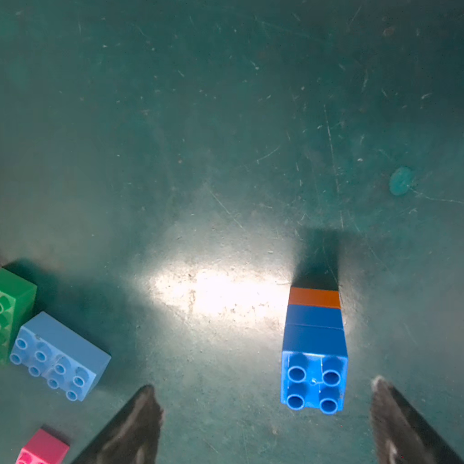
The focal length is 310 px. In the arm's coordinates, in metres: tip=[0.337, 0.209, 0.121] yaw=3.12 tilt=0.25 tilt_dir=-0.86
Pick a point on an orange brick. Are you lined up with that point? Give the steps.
Orange brick: at (303, 296)
Going straight down, the gripper lands at: (283, 265)
Error right in the picture ≈ 0.014 m
Error up in the picture ≈ -0.015 m
Picture right, in the arm's axes = (cos(yaw), sin(yaw)) = (cos(3.12), sin(3.12)) = (-1.000, 0.022)
Picture up, in the arm's axes = (-sin(yaw), cos(yaw)) = (-0.022, -1.000)
Move = error right · picture right + error up · picture up = 0.014 · (-1.000, 0.022) + (-0.015) · (-0.022, -1.000) = (-0.014, 0.015) m
New position = tip + move = (0.337, 0.209) + (-0.014, 0.015) = (0.323, 0.224) m
Distance to move = √((-0.014)² + 0.015²) = 0.021 m
Lined up (within 0.02 m)? 0.021 ≥ 0.02, so no
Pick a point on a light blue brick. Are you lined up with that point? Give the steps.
Light blue brick: at (58, 357)
Going straight down, the gripper lands at: (283, 265)
Error right in the picture ≈ -0.164 m
Error up in the picture ≈ -0.074 m
Picture right, in the arm's axes = (cos(yaw), sin(yaw)) = (cos(3.12), sin(3.12)) = (-1.000, 0.022)
Picture up, in the arm's axes = (-sin(yaw), cos(yaw)) = (-0.022, -1.000)
Move = error right · picture right + error up · picture up = -0.164 · (-1.000, 0.022) + (-0.074) · (-0.022, -1.000) = (0.166, 0.070) m
New position = tip + move = (0.337, 0.209) + (0.166, 0.070) = (0.503, 0.279) m
Distance to move = √(0.166² + 0.070²) = 0.180 m
Lined up (within 0.02 m)? 0.180 ≥ 0.02, so no
